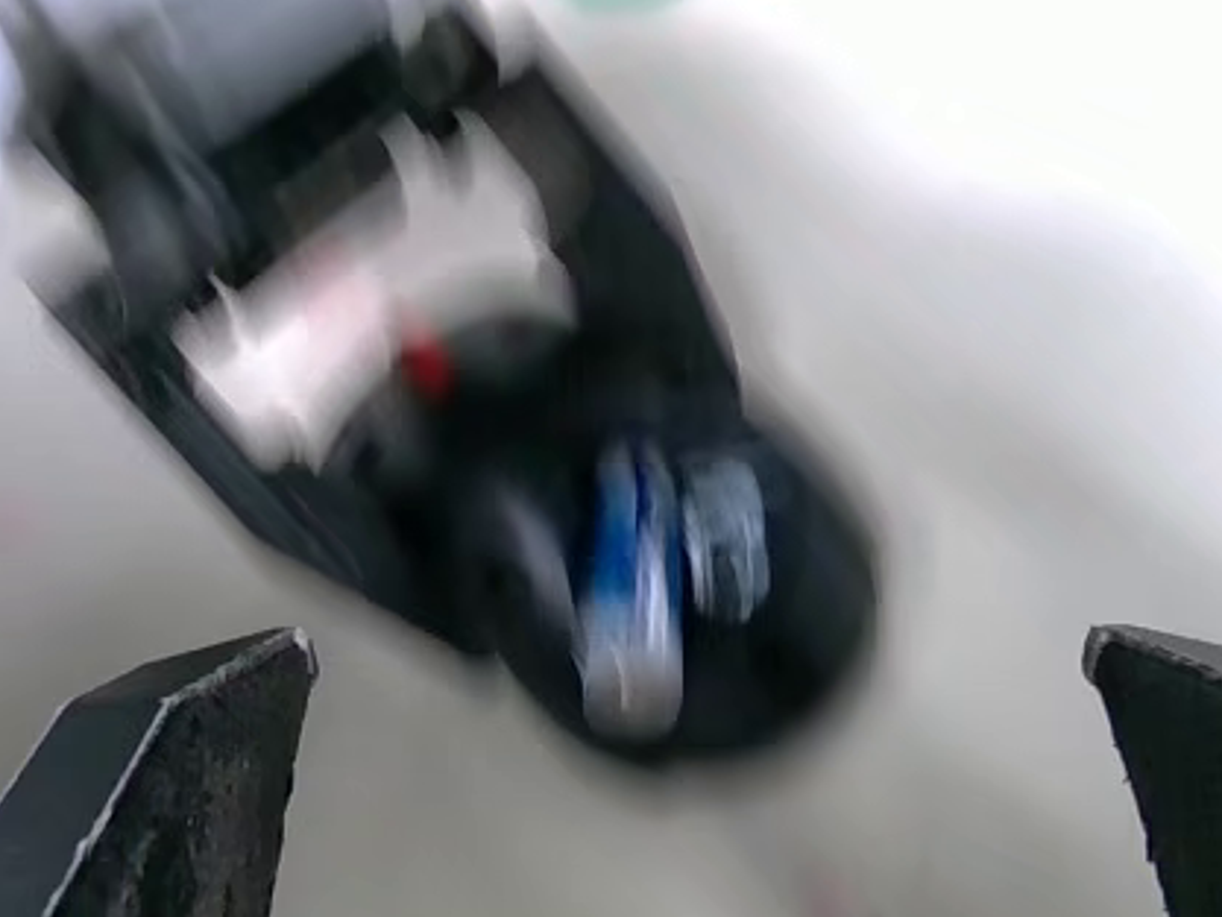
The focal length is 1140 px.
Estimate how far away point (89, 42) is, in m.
0.13
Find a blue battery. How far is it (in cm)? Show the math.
Position in the image: (625, 602)
Edge pixels: (630, 449), (630, 739)
Size in the image = 739 - 449 = 290 px
Physical size: about 4.5 cm
Depth = focal length * physical size / size in the image = 1140 * 4.5 / 290 = 17.7 cm
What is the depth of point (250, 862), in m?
0.08
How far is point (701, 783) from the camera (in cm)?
17.6
